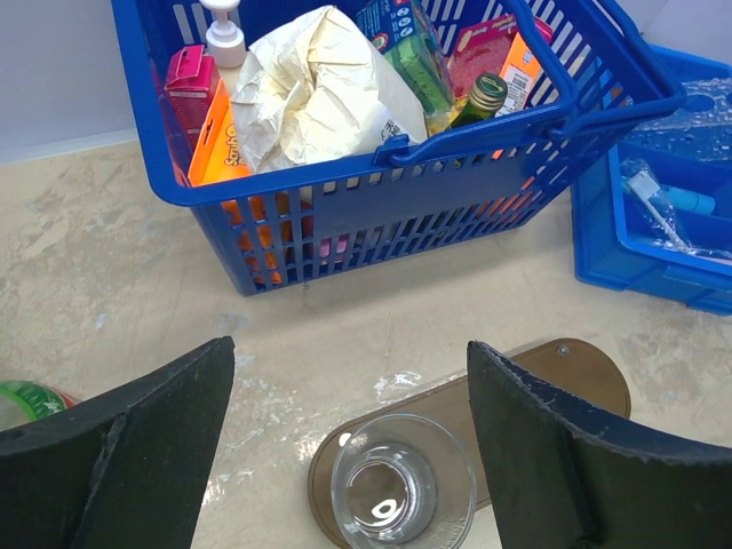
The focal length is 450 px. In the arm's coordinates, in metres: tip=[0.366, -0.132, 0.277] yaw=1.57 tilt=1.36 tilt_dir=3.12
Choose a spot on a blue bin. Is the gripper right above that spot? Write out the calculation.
Blue bin: pixel (392, 203)
Where the gripper would land: (323, 454)
Offset right in the image ≈ 0.040 m
Offset up in the image ≈ 0.168 m
Image right, in the arm's axes = (cos(yaw), sin(yaw)) = (cos(1.57), sin(1.57)) = (0.001, 1.000)
Image up, in the arm's axes = (-sin(yaw), cos(yaw)) = (-1.000, 0.001)
Move = offset right * image right + offset up * image up = 0.040 * (0.001, 1.000) + 0.168 * (-1.000, 0.001) = (-0.168, 0.040) m
New position = tip + move = (0.366, -0.132) + (-0.168, 0.040) = (0.198, -0.092) m
Length of the move = sqrt((-0.168)^2 + 0.040^2) = 0.173 m
Lined up (within 0.02 m)? 0.173 >= 0.02, so no
